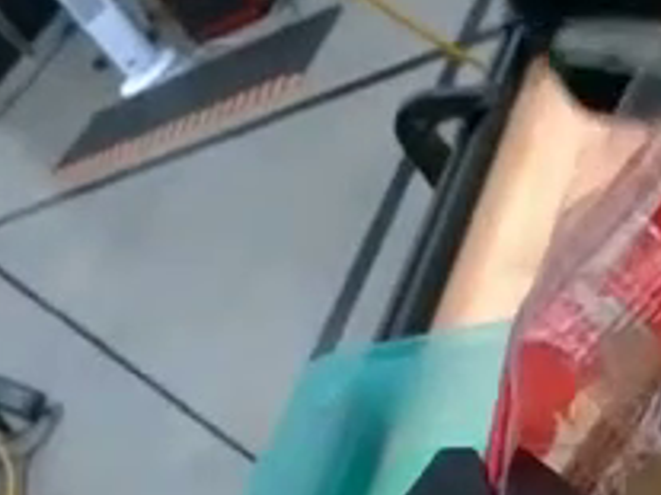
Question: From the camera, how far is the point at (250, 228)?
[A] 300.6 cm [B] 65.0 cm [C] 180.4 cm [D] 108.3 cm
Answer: A

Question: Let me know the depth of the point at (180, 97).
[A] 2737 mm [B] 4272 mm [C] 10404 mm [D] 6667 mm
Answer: B

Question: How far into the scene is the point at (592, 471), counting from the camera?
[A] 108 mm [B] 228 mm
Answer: A

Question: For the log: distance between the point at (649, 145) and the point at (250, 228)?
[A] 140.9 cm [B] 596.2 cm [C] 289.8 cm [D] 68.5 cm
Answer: C

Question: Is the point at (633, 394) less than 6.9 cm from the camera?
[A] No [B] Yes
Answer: A

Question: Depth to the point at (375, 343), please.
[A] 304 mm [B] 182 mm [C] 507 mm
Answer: C

